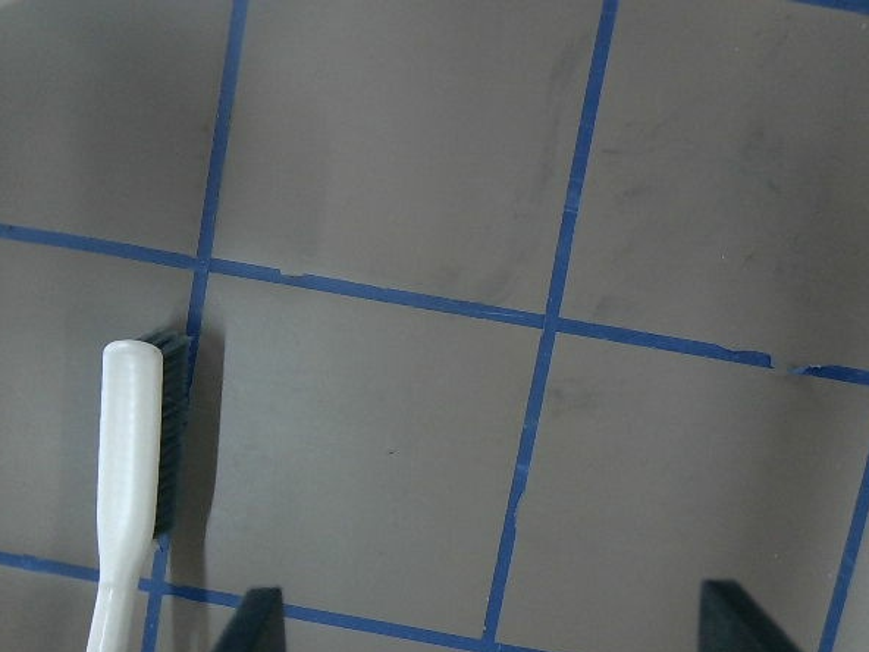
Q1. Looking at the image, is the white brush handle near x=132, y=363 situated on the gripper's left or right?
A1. left

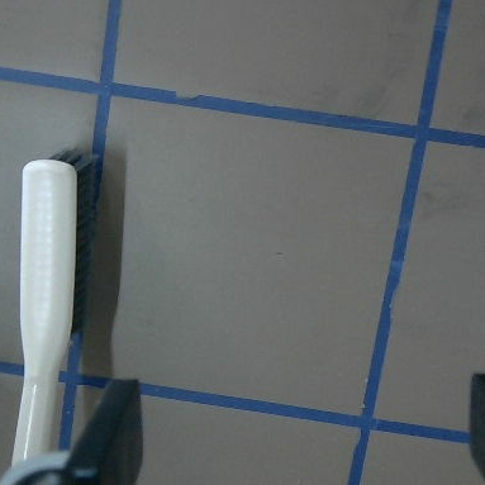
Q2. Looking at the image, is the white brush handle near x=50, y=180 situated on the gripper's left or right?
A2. left

